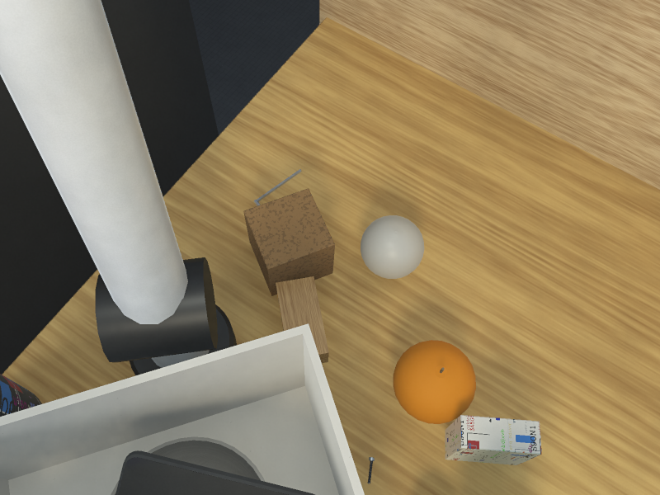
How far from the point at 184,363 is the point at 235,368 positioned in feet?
0.162

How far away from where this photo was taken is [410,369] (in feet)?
1.936

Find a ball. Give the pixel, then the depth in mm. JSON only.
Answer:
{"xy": [392, 247], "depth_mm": 643}

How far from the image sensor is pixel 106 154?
0.366 m

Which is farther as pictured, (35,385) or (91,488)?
(35,385)

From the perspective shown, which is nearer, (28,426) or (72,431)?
(28,426)

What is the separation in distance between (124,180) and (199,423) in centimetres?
31.7

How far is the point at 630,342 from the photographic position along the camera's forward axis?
67.3 cm

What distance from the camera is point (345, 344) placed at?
66.4 cm

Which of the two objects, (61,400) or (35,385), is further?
(35,385)

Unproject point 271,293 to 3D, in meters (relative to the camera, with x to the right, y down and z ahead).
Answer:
(-0.062, 0.048, 0.680)

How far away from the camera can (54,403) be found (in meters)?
0.464

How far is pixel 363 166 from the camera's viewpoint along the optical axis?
75.8 cm

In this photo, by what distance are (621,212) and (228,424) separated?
49.5 cm

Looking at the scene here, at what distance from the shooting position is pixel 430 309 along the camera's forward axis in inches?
26.89

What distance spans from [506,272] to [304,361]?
0.888 feet

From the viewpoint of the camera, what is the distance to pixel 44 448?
54.3cm

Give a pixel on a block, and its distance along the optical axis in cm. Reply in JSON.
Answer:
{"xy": [303, 310], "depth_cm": 64.3}

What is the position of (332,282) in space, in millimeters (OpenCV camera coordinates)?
(3, 38, 694)
